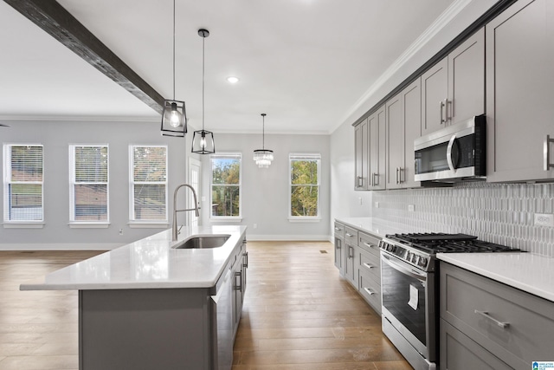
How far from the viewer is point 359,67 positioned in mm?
3605

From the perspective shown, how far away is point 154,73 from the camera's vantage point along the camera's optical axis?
12.8ft

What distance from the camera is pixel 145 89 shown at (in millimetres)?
4211

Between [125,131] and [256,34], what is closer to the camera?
[256,34]

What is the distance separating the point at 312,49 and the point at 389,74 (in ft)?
4.04

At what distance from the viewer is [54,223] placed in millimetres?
6176

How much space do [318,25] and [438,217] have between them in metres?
2.25

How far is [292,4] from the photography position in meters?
2.39

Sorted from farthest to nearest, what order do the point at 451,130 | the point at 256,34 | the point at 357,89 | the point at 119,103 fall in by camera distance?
the point at 119,103, the point at 357,89, the point at 256,34, the point at 451,130

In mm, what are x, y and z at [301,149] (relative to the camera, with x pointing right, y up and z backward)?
(674, 970, -7531)

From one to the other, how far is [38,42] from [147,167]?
139 inches

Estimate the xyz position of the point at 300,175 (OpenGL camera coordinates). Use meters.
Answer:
(0.65, 0.26, -7.54)

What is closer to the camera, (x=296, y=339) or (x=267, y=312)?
(x=296, y=339)

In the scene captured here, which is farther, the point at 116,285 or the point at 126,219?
the point at 126,219

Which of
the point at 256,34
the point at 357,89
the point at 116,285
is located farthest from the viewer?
the point at 357,89

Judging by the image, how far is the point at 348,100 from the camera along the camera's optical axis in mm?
4992

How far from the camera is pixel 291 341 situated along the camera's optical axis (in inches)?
98.0

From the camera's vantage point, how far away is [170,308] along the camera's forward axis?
1397 mm

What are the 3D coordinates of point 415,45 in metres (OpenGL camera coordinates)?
(1.51, 1.53, -3.02)

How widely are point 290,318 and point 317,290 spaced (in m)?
0.90

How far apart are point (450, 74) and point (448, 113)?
0.96 ft

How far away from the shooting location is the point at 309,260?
5.33 meters

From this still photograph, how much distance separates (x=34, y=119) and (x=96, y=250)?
3.25 metres
